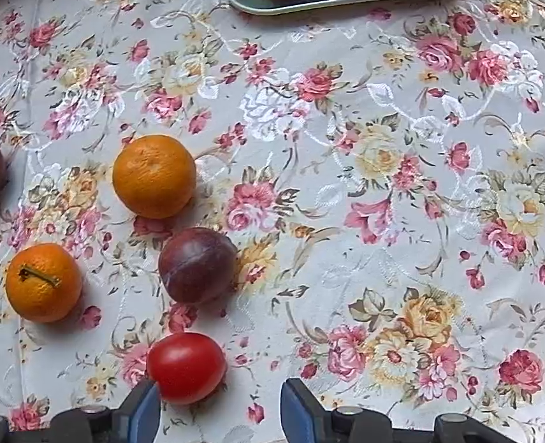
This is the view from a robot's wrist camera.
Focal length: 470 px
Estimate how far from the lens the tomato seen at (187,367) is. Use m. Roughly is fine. roughly 0.20 meters
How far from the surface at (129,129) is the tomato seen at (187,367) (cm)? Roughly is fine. roughly 14 centimeters
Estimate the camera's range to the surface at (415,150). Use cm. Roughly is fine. roughly 24 centimeters
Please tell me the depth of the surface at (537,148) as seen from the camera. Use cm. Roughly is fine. roughly 24 centimeters
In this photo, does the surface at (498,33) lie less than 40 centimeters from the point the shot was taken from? yes
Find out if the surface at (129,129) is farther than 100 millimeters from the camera yes
